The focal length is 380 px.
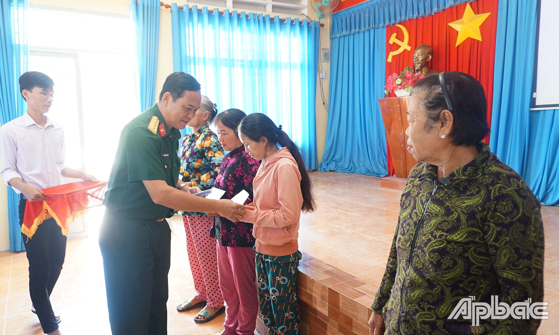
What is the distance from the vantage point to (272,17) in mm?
6020

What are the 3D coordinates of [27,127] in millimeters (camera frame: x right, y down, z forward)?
(-1433, -228, 2143)

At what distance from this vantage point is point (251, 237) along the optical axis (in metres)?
1.89

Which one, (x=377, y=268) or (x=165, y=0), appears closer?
(x=377, y=268)

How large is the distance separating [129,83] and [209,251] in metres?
3.37

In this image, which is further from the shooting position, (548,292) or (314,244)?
(314,244)

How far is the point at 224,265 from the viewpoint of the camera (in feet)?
6.67

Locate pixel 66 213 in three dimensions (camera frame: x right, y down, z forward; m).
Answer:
(-1.21, 0.26, 2.14)

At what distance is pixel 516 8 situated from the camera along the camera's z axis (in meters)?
4.05

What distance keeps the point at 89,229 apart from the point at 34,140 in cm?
241

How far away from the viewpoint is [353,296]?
1.72 m

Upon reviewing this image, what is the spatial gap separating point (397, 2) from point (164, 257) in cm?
521

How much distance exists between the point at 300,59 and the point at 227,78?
139cm

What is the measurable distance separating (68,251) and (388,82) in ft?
14.1

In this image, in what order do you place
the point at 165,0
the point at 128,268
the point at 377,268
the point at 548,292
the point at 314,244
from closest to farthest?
the point at 128,268 < the point at 548,292 < the point at 377,268 < the point at 314,244 < the point at 165,0

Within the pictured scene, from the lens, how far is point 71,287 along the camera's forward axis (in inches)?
113

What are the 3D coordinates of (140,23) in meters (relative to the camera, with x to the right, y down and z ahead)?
(-1.78, -1.84, 4.83)

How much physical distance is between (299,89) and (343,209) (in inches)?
126

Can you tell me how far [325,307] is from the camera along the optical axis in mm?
1850

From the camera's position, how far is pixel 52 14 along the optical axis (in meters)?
4.42

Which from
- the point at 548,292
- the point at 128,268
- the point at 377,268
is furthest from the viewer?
the point at 377,268

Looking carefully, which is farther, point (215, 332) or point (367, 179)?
point (367, 179)

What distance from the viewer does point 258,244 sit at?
1740mm
